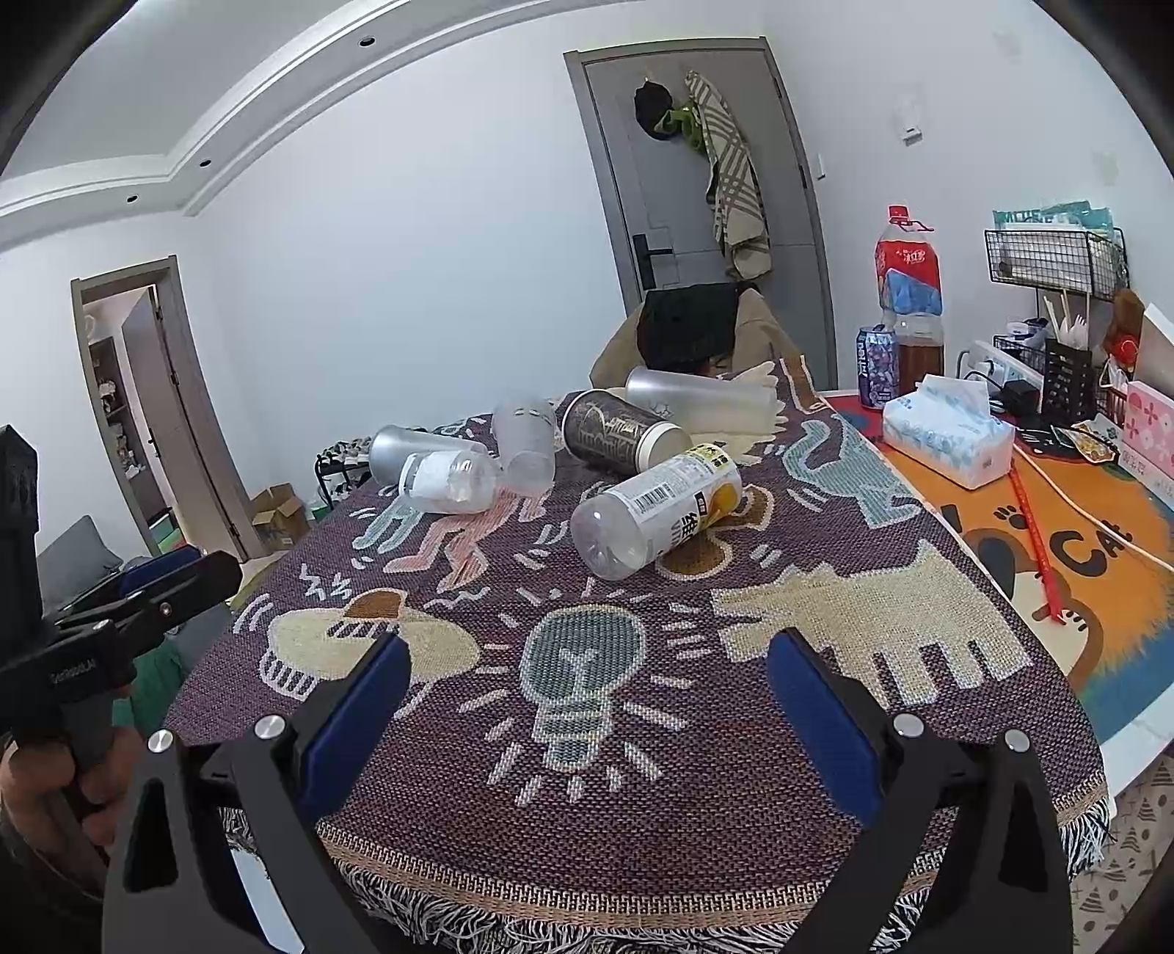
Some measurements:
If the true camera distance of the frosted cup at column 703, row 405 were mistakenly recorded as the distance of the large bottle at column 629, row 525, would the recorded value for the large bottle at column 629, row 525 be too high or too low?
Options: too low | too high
too high

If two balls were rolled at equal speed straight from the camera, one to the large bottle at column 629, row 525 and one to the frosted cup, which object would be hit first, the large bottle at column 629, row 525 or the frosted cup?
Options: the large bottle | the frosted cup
the large bottle

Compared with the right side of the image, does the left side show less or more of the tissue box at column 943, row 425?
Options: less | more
less

